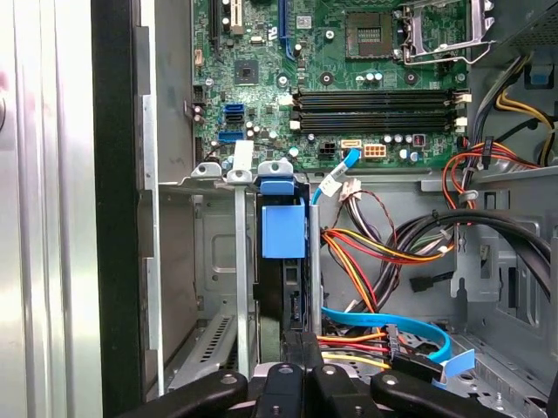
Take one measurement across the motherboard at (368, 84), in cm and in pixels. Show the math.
Actual span ≈ 24.2 cm
Endpoints: (194, 84), (466, 84)
Apparent span = 466 - 194 = 272 px
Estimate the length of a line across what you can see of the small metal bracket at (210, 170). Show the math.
Actual span ≈ 1.3 cm
Endpoints: (193, 170), (221, 170)
Apparent span = 221 - 193 = 28 px
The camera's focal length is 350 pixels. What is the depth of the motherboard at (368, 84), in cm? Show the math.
Distance = focal length · actual span / apparent span = 350 · 24.2 / 272 = 31.1 cm
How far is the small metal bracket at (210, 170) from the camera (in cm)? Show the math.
Distance = focal length · actual span / apparent span = 350 · 1.3 / 28 = 16.2 cm
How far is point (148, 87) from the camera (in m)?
0.16
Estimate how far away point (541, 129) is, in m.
0.31
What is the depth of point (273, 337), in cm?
17.6
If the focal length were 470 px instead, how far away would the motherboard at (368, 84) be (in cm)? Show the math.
Distance = focal length · actual span / apparent span = 470 · 24.2 / 272 = 41.8 cm
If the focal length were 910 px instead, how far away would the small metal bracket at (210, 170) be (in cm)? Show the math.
Distance = focal length · actual span / apparent span = 910 · 1.3 / 28 = 42.2 cm
